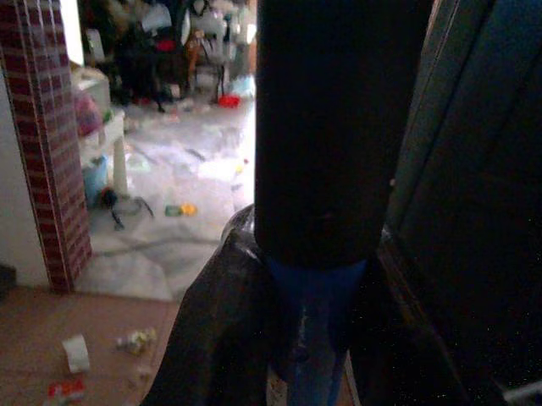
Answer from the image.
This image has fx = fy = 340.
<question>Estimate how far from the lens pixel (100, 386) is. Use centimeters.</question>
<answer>84.7</answer>
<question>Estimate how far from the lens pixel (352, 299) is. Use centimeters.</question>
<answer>7.0</answer>
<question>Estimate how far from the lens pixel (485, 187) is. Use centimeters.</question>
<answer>86.3</answer>
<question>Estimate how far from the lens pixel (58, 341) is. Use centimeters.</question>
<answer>93.2</answer>
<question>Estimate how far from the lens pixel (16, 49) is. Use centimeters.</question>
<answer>73.2</answer>
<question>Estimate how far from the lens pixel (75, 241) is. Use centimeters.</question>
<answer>106.5</answer>
